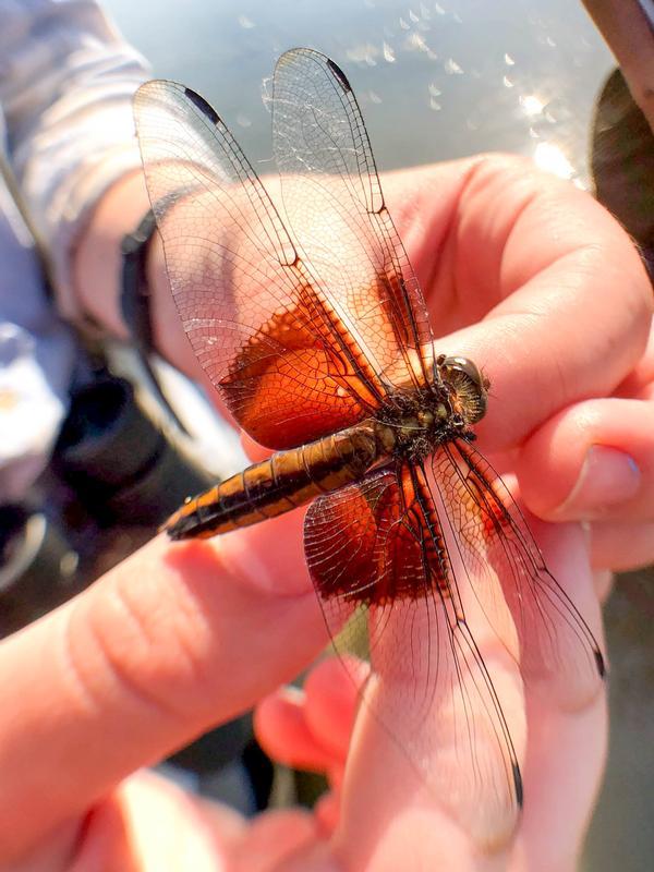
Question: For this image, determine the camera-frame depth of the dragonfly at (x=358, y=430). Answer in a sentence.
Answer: Its depth is about 65 mm.

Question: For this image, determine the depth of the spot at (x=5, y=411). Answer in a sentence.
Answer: Its depth is about 90 mm.

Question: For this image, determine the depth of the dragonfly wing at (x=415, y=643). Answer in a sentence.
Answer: Its depth is about 59 mm.

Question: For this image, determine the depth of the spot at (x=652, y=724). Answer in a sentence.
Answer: Its depth is about 91 mm.

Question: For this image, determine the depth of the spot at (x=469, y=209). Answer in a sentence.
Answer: Its depth is about 94 mm.

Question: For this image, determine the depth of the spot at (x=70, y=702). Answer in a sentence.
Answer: Its depth is about 53 mm.

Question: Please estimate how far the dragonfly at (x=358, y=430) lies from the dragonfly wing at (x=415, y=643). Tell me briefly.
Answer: ~18 mm

